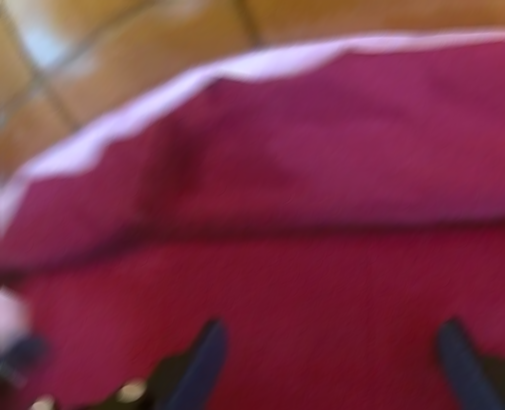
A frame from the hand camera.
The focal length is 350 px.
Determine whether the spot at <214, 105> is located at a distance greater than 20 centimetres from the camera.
yes
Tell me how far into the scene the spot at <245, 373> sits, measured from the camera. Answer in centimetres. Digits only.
12.9
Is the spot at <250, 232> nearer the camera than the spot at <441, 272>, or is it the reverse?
spot at <441, 272>
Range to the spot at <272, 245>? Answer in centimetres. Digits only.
16.6
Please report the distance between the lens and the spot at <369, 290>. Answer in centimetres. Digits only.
13.0
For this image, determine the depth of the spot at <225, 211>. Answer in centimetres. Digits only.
18.6
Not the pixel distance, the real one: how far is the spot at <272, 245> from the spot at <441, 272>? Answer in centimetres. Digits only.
7.9
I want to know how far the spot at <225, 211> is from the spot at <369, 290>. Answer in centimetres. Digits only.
8.8
